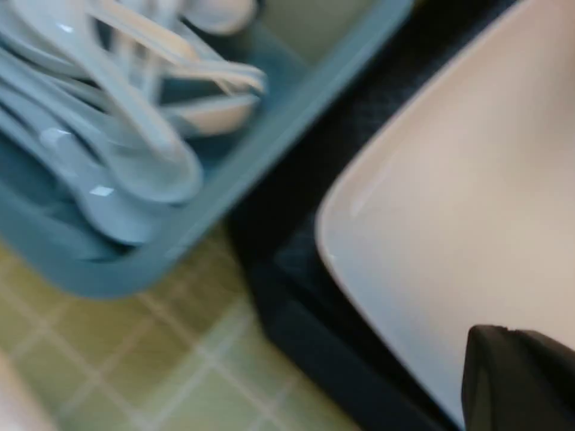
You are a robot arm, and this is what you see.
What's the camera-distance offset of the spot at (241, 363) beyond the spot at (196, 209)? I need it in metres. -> I'd say 0.070 m.
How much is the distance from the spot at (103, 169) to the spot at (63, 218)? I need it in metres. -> It comes to 0.034 m.
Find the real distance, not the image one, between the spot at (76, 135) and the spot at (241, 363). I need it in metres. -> It's about 0.156 m.
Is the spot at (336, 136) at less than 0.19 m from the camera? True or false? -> False.
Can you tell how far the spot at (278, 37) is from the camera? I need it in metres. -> Roughly 0.343 m.
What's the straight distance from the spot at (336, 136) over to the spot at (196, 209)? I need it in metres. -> Roughly 0.127 m in a straight line.
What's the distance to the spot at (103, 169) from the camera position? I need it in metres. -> 0.301 m from the camera.
